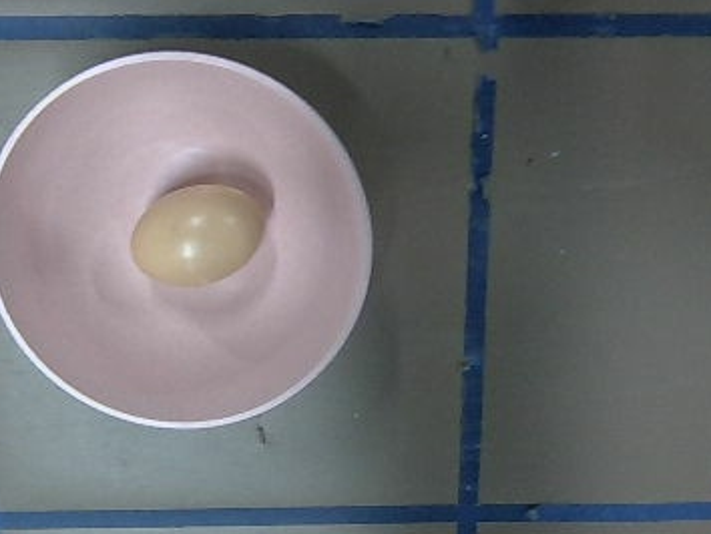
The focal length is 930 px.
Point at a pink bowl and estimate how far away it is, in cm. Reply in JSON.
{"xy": [141, 127], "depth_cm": 39.4}
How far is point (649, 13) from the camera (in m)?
0.40
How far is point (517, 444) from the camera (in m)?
0.46
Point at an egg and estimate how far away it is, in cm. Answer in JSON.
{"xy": [199, 233], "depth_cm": 38.3}
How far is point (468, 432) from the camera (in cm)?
45.5
